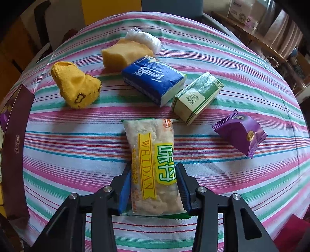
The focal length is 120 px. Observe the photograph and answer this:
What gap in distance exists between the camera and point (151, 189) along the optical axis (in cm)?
9.6

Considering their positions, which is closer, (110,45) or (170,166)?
(170,166)

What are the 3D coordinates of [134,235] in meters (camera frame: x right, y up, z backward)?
(-0.023, -0.112, -0.098)

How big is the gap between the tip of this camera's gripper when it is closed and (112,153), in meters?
0.052

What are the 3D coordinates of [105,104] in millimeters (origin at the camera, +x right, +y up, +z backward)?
(-69, 43, -154)

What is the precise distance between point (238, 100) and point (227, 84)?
0.034m

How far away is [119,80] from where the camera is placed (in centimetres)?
16.9

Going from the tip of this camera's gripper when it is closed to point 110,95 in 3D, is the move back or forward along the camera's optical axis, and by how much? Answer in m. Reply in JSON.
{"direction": "forward", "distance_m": 0.030}

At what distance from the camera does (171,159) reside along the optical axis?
0.104m

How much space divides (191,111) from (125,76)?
10.2cm

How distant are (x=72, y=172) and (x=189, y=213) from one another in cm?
14.2

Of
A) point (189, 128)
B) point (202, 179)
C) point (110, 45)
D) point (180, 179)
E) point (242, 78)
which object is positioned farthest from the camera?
point (110, 45)

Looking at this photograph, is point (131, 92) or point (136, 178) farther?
point (131, 92)

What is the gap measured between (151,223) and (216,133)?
0.134 metres

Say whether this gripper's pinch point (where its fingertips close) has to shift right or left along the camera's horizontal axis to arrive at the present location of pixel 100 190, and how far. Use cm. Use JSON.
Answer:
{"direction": "left", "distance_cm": 3.9}

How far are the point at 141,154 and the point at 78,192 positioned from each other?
0.099 m

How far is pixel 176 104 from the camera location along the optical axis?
12.9 centimetres

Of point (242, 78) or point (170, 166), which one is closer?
point (170, 166)

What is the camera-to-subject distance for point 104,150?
0.436 feet

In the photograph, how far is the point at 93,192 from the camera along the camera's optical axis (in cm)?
11.5

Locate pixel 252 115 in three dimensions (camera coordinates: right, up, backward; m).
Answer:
(0.167, 0.034, -0.149)

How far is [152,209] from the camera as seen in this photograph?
0.092m

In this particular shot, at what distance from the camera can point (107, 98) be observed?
15.8cm

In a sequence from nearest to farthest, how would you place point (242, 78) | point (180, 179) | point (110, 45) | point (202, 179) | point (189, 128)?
1. point (180, 179)
2. point (202, 179)
3. point (189, 128)
4. point (242, 78)
5. point (110, 45)

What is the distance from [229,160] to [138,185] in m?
0.113

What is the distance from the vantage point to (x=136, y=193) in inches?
3.80

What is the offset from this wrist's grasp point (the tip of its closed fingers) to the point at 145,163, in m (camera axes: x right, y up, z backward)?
(-0.008, 0.011, 0.025)
